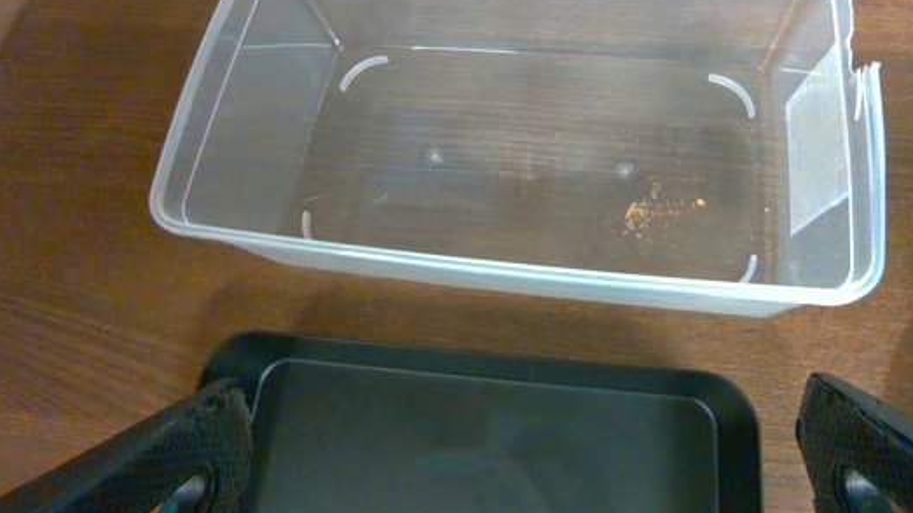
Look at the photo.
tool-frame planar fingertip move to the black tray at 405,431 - left 0.065 metres / down 0.166 metres
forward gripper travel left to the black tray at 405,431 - 0.145 metres
